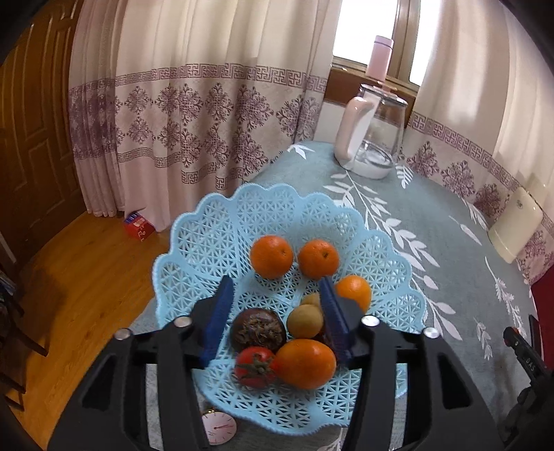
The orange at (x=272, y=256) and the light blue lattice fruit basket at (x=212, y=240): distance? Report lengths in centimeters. about 5.3cm
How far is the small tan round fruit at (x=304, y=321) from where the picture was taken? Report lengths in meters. about 0.135m
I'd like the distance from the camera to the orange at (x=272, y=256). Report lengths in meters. about 0.177m
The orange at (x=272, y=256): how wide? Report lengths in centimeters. about 3.7cm
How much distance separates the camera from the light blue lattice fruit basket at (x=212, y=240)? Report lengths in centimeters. about 17.9cm
